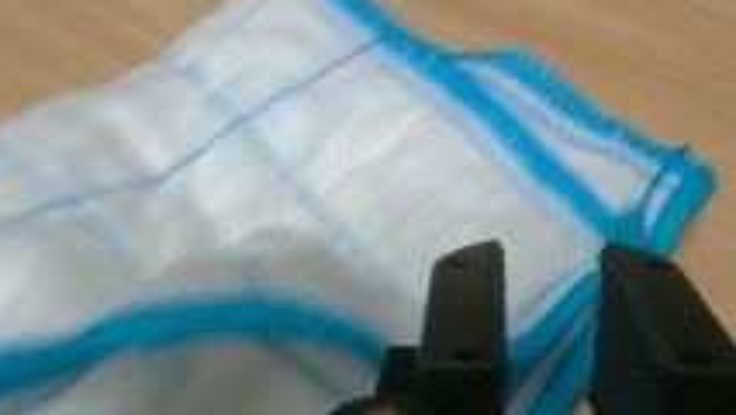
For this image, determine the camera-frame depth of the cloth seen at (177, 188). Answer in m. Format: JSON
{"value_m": 0.173}
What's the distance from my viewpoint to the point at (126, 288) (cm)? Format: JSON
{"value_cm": 14.1}
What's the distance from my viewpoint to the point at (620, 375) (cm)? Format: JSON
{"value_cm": 8.4}
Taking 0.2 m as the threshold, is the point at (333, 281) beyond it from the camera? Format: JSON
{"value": false}
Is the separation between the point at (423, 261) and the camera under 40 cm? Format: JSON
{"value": true}
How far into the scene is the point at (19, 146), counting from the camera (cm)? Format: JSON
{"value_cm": 17.8}
